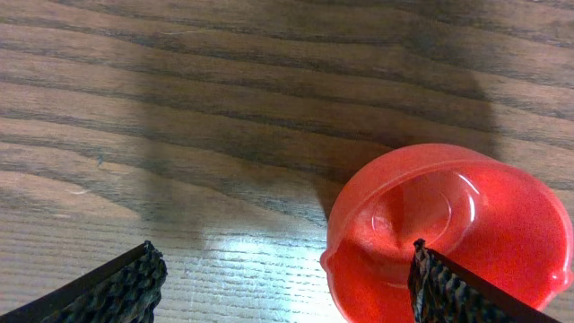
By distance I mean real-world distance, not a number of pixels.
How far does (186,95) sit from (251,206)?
1.83 inches

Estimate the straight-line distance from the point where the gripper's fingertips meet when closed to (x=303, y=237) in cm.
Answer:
1.9

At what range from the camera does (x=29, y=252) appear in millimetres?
117

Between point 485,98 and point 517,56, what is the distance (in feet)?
0.05

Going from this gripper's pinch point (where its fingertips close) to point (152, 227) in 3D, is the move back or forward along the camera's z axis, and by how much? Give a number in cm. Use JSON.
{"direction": "forward", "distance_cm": 1.8}

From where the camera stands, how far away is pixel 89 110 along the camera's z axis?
0.10 metres

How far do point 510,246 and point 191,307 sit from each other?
0.390 feet

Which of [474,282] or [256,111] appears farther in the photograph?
[256,111]

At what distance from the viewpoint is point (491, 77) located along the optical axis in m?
0.10

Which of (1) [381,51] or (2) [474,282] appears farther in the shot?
(1) [381,51]

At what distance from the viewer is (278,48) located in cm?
9.8

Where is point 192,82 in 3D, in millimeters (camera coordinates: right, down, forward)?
(-34, -27, 101)

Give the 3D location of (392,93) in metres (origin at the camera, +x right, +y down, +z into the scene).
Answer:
(0.035, -0.024, 0.100)

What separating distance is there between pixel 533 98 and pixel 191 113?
0.12 metres

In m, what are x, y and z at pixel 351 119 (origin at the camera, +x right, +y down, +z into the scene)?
(0.022, -0.015, 0.102)

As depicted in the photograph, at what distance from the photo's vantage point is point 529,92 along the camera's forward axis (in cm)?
9.9

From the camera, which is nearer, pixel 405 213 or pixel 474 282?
pixel 474 282

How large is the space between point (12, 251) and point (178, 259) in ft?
0.22

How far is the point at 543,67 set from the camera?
97mm

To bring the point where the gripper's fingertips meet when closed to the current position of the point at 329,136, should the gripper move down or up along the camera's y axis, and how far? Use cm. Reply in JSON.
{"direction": "up", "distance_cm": 4.3}

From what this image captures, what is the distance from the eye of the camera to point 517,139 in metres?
0.10

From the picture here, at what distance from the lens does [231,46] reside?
0.10m

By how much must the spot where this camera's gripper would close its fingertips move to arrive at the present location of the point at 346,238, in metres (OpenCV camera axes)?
(0.021, -0.007, 0.007)

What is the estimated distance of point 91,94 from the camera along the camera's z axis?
0.10 metres

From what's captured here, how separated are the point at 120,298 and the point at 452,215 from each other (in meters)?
0.11
